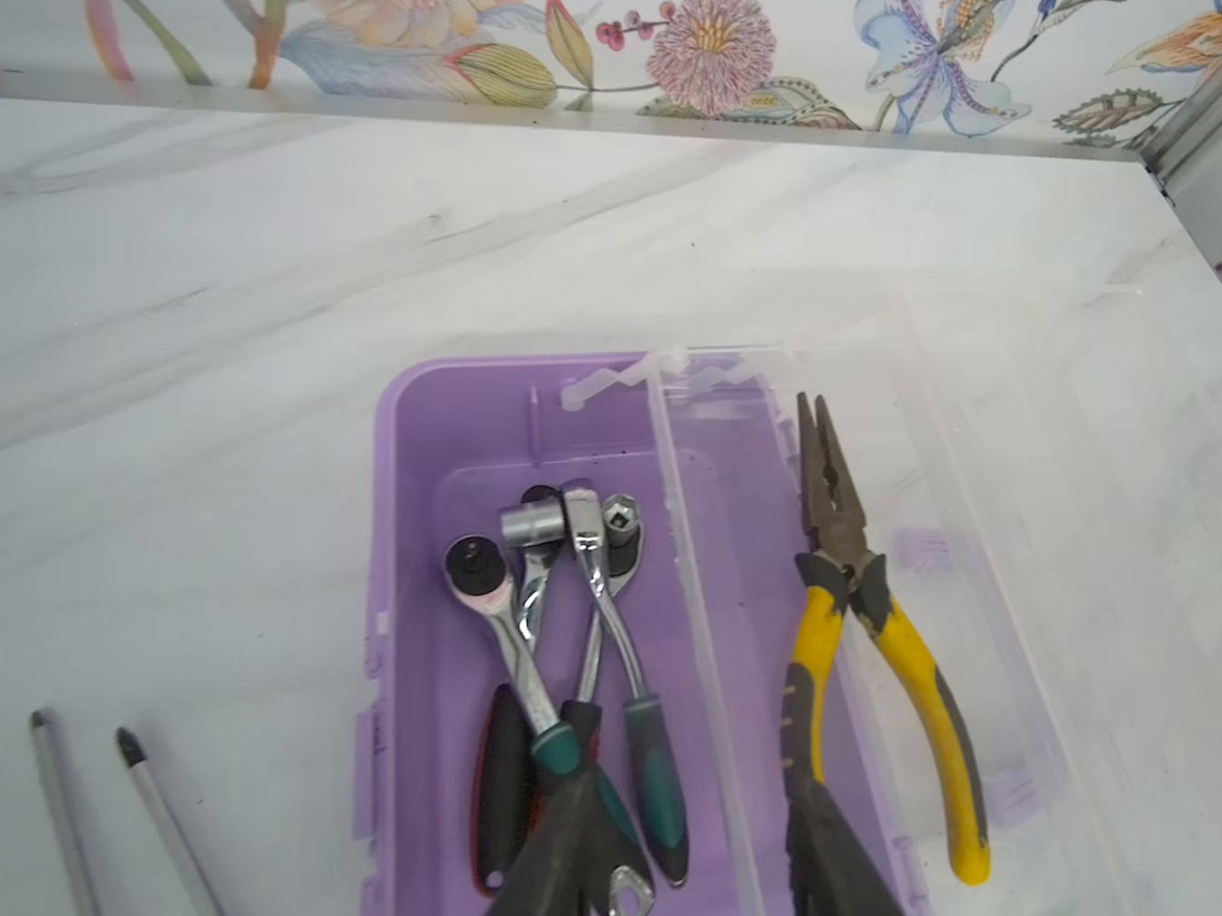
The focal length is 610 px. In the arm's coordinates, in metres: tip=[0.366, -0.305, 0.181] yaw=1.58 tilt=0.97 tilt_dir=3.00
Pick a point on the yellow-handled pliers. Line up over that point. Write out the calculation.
Yellow-handled pliers: pixel (845, 547)
Spot straight below the gripper: (595, 822)
Offset right in the image ≈ 0.077 m
Offset up in the image ≈ 0.081 m
Image right, in the arm's axes = (cos(yaw), sin(yaw)) = (cos(1.58), sin(1.58)) = (-0.009, 1.000)
Image up, in the arm's axes = (-sin(yaw), cos(yaw)) = (-1.000, -0.009)
Move = offset right × image right + offset up × image up = 0.077 × (-0.009, 1.000) + 0.081 × (-1.000, -0.009) = (-0.082, 0.076) m
New position = tip + move = (0.366, -0.305) + (-0.082, 0.076) = (0.284, -0.229) m
Length of the move = √((-0.082)² + 0.076²) = 0.112 m
Lined up already (within 0.02 m)? 0.112 ≥ 0.02, so no
